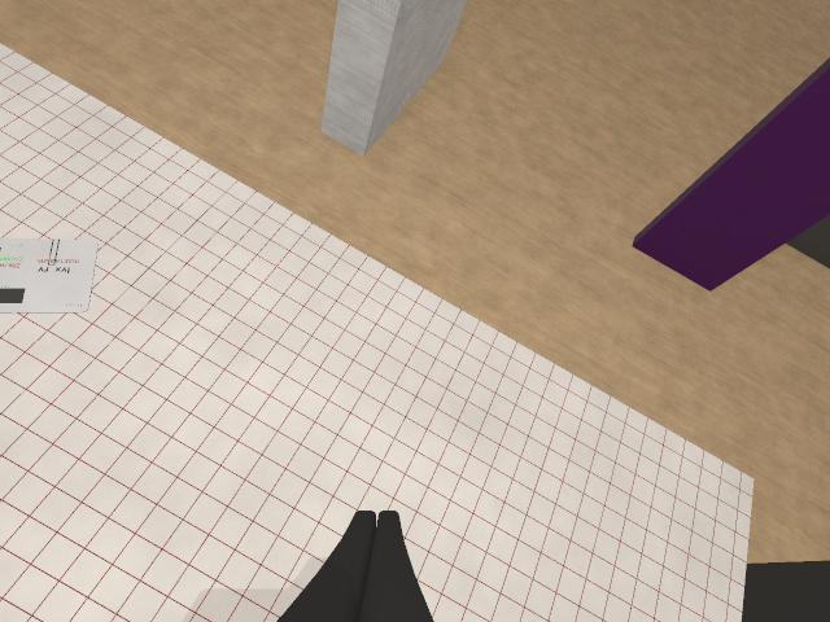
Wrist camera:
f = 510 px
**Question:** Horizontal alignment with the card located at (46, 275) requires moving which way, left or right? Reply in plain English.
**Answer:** From what I can see, left.

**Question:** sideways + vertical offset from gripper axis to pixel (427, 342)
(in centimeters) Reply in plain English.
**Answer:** Shift 2.1 centimeters to the right and 3.8 centimeters up.

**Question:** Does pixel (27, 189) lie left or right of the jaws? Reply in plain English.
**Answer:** Left.

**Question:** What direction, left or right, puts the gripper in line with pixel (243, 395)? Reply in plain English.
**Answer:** left

